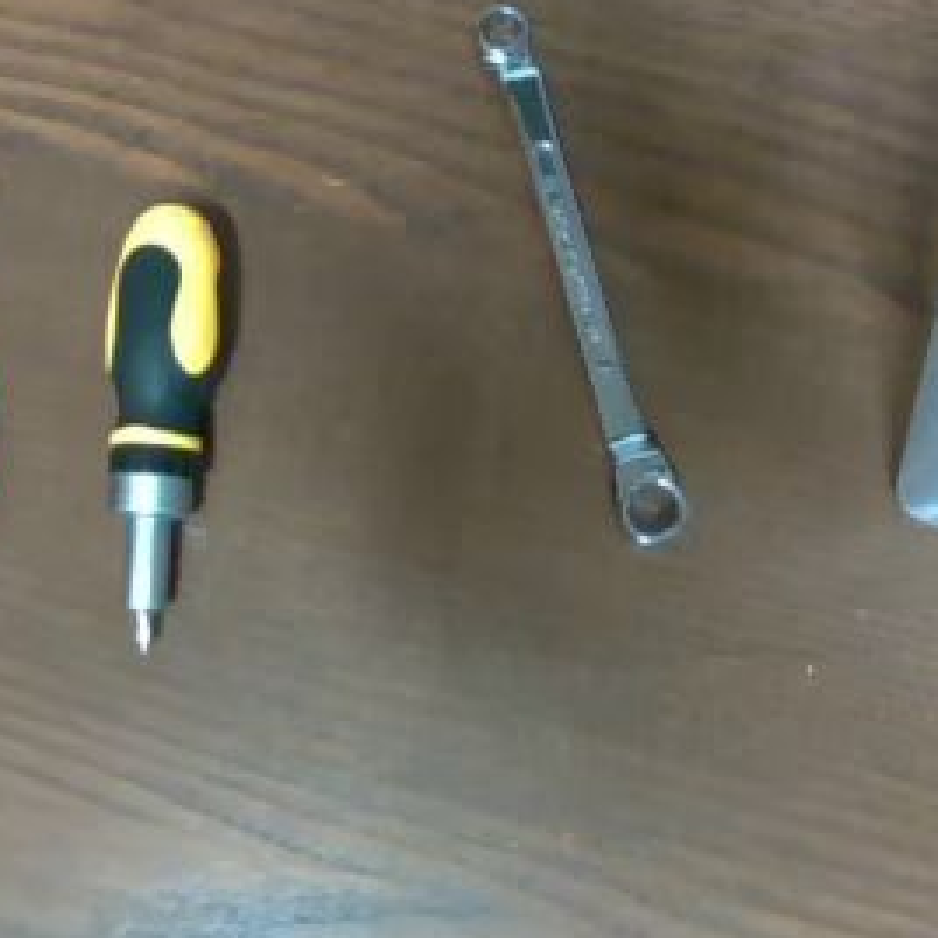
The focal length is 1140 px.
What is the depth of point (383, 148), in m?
0.33
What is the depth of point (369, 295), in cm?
32.8
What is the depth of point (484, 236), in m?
0.33
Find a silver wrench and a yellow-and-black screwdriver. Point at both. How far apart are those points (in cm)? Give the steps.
Silver wrench: pixel (652, 498), depth ~ 31.6 cm
Yellow-and-black screwdriver: pixel (162, 344), depth ~ 30.0 cm
Gap across the image ~ 13.8 cm
Depth gap = 31.6 - 30.0 = 1.6 cm
Straight-line distance = sqrt(gap across the image**2 + depth gap**2) = sqrt(13.8**2 + 1.6**2) = 13.9 cm
